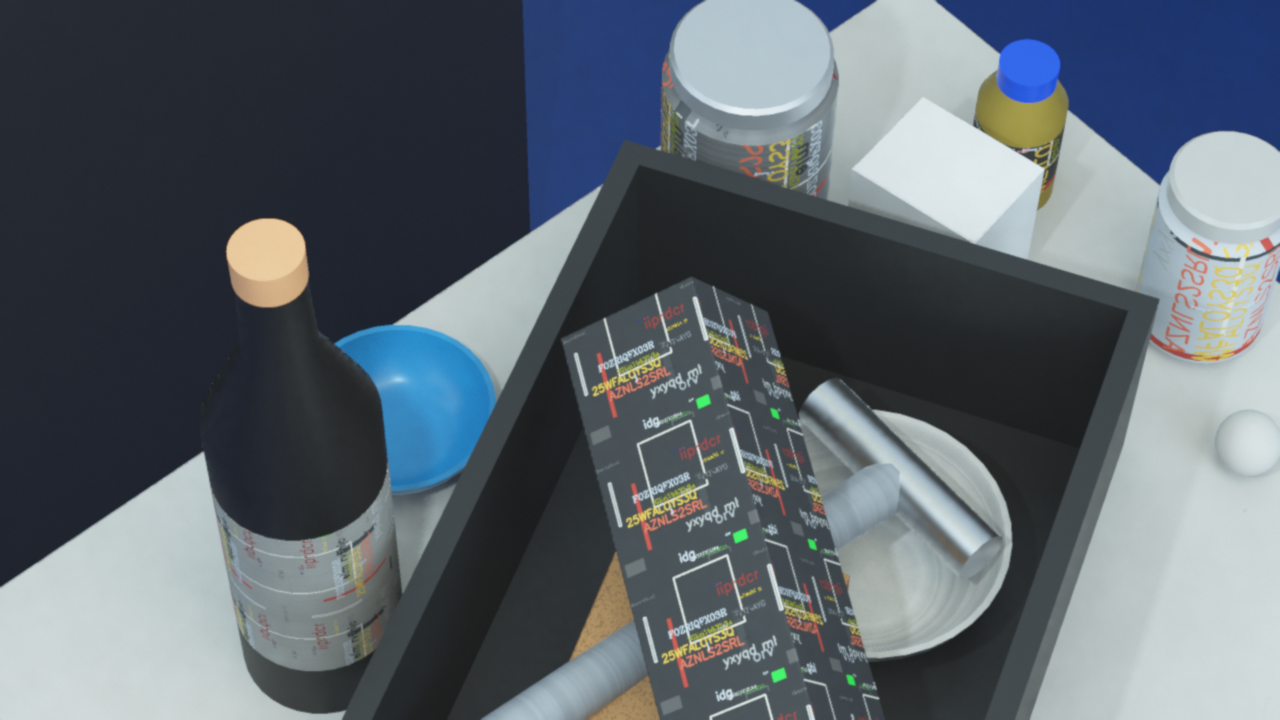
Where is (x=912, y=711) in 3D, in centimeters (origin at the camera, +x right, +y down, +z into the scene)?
(12.5, 16.1, 140.3)

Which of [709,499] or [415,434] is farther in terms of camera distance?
[415,434]

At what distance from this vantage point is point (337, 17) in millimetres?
1956

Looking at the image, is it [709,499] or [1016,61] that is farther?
[1016,61]

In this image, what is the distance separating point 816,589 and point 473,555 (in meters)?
0.163

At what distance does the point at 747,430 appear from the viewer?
1.286 metres

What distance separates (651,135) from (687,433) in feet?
4.041

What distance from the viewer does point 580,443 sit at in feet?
4.874

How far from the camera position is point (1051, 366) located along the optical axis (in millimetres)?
1443

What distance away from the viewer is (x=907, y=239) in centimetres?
141.2

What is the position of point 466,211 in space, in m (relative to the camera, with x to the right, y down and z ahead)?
(-0.125, -0.107, 2.218)

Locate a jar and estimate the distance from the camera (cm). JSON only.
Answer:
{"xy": [1214, 247], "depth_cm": 144.2}

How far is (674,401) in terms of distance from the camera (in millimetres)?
1291

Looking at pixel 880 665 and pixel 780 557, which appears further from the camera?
pixel 880 665

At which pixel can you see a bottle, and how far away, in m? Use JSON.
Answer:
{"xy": [298, 485], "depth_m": 1.249}

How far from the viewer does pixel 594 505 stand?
57.68 inches

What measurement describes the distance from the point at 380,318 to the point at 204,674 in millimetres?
838

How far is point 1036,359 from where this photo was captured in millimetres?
1443

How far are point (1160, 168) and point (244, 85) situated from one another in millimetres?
865
